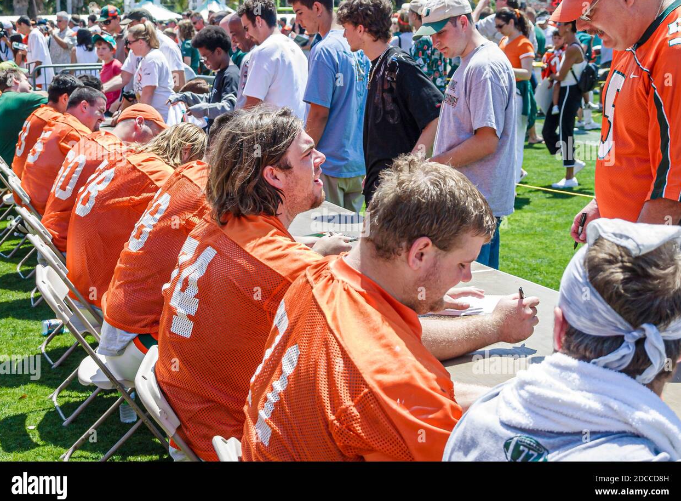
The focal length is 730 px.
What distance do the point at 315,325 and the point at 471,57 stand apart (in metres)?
2.69

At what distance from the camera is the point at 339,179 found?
545 centimetres

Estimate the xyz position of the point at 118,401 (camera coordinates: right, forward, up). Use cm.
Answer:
(-105, 345, -72)

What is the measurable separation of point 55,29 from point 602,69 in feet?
44.7

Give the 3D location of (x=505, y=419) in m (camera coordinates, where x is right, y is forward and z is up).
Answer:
(0.30, 1.34, -0.31)

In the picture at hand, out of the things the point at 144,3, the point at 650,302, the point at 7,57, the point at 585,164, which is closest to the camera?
the point at 650,302

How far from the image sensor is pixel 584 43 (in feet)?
41.3

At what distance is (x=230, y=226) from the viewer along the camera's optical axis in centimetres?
224

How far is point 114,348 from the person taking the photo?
10.2 ft

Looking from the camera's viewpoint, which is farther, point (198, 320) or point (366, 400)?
point (198, 320)

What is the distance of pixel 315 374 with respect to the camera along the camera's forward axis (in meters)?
1.58

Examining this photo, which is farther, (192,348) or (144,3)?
(144,3)

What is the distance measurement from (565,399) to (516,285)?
1693 mm

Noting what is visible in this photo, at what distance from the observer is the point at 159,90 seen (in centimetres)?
786

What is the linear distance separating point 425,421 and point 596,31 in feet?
5.68

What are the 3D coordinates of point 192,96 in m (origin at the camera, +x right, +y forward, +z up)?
(-1.44, 7.08, 1.50)

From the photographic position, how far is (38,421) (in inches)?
155

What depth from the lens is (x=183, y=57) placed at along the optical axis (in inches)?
543

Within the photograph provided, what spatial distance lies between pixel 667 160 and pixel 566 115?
7006mm

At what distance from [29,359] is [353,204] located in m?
2.60

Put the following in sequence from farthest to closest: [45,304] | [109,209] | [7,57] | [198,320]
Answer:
[7,57]
[45,304]
[109,209]
[198,320]

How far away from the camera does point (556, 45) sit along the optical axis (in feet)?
31.9

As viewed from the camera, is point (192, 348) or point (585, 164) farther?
point (585, 164)
